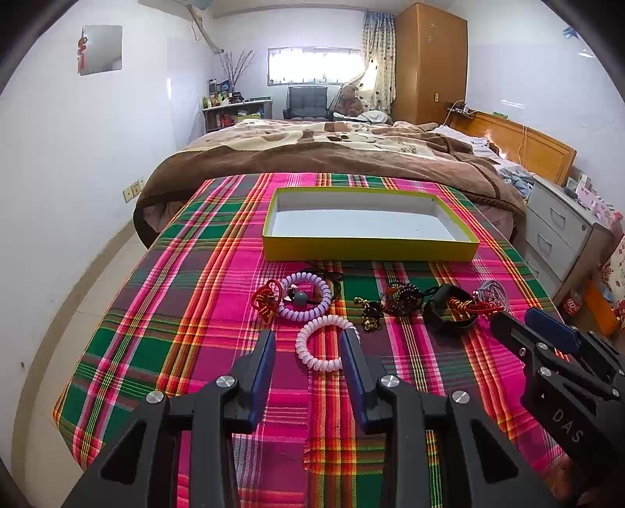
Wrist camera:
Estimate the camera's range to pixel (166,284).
247 millimeters
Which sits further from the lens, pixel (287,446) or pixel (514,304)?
Pixel (514,304)
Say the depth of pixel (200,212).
372 millimeters
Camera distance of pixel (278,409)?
151 millimeters
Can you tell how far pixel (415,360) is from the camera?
181 millimeters
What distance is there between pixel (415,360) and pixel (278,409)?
118 millimeters
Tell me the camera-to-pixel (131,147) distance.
1148 millimeters
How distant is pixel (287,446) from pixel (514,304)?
300 millimeters
